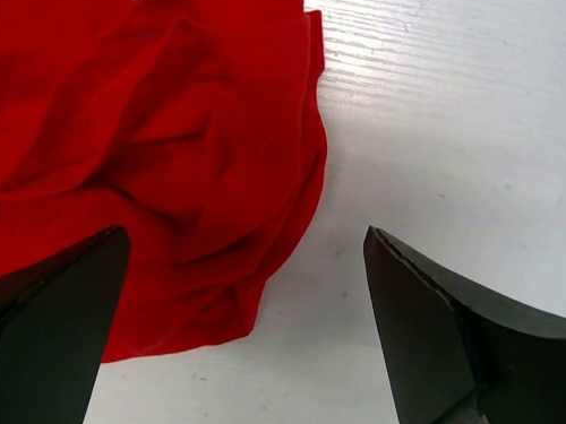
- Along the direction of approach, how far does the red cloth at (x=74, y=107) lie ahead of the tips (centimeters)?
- Roughly 4.2 centimeters ahead of the tips.
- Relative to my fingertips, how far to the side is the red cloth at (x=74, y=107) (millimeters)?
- It's 63 millimeters to the left.
